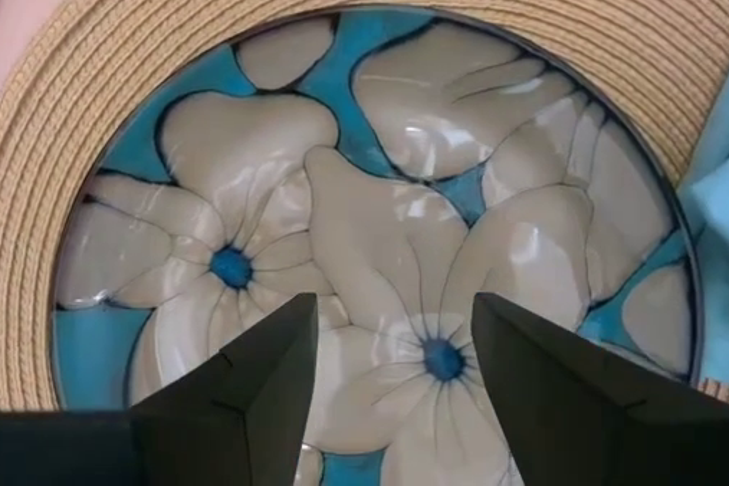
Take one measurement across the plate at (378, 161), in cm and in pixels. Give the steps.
Actual size ~ 20.2 cm
Edges: (64, 240), (688, 250)
Size in the image = sqrt((688 - 64)**2 + (250 - 240)**2) = 624 px
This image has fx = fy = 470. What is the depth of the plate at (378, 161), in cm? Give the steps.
Depth = focal length * actual size / size in the image = 470 * 20.2 / 624 = 15.2 cm
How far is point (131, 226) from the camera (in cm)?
15.5
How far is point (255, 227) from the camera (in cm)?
16.4
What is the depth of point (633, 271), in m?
0.158
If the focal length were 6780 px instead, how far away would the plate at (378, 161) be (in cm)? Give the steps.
Depth = focal length * actual size / size in the image = 6780 * 20.2 / 624 = 219.5 cm
